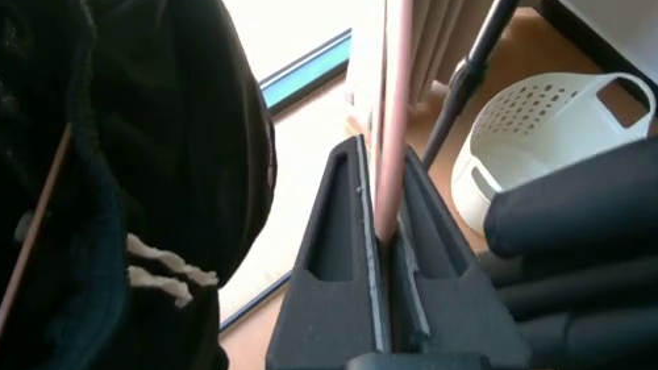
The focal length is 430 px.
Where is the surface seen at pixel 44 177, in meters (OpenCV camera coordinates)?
(-0.154, -0.004, 0.231)

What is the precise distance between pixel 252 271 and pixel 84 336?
3.478 ft

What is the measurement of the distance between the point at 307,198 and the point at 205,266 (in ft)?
3.031

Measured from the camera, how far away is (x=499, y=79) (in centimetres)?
146.6

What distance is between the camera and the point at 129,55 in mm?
249

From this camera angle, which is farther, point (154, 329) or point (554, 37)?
point (554, 37)

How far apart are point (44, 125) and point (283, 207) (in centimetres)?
108.4

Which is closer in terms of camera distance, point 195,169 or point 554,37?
point 195,169

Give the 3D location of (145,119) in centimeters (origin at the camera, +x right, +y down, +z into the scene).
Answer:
(-11.7, -4.2, 27.2)

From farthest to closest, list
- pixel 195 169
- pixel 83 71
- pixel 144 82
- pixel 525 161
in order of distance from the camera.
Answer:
pixel 525 161, pixel 195 169, pixel 144 82, pixel 83 71

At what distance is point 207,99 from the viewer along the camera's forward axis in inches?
13.94

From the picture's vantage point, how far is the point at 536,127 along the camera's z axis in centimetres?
124.3

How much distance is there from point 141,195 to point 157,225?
0.033 metres

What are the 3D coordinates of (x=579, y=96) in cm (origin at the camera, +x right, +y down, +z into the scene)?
(66.2, -23.3, 109.5)

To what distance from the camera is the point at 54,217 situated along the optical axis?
0.753 ft

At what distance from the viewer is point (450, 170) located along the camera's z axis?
4.358 feet

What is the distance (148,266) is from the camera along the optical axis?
264 mm

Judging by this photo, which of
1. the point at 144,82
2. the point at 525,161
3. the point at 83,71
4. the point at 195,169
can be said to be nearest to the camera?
the point at 83,71

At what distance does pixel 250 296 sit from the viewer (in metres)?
1.202

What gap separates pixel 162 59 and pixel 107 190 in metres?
0.118

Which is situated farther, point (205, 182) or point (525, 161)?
point (525, 161)

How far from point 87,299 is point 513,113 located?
47.69 inches

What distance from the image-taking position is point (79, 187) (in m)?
0.230
